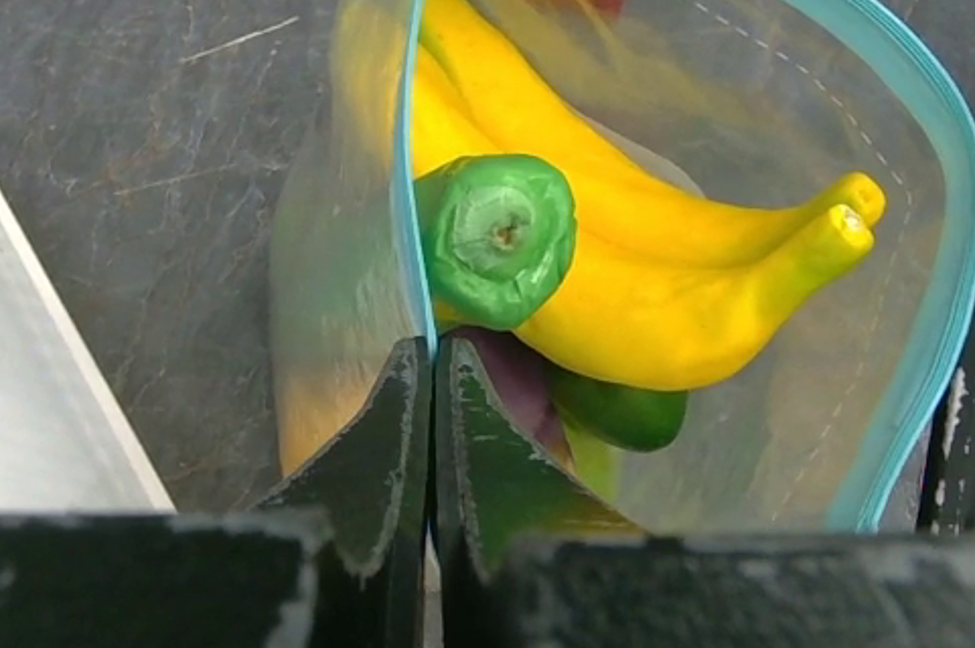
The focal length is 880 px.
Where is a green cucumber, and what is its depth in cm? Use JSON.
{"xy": [495, 205], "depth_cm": 16.0}
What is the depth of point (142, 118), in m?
0.456
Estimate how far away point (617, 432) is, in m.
0.230
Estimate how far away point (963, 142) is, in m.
0.186
